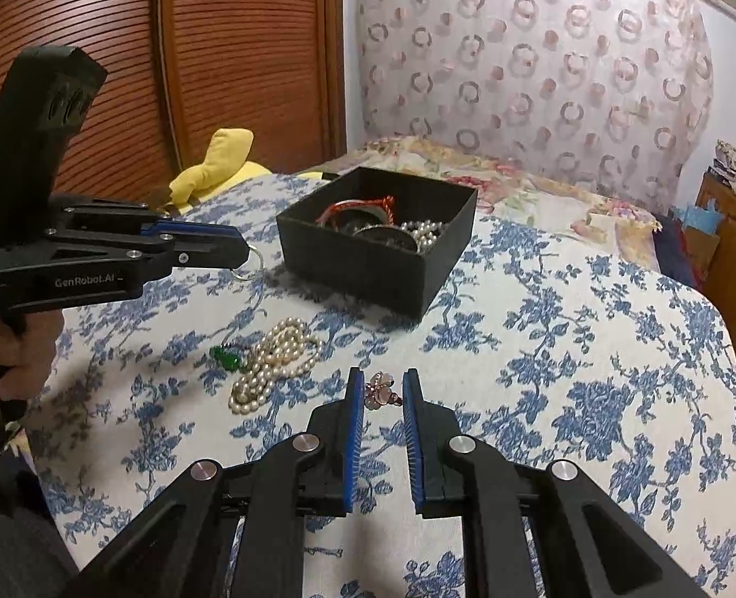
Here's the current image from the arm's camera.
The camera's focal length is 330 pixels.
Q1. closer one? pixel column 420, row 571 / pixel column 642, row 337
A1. pixel column 420, row 571

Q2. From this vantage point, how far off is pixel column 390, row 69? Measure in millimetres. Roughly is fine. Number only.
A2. 1845

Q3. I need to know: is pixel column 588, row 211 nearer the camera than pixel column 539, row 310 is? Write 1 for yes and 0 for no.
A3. 0

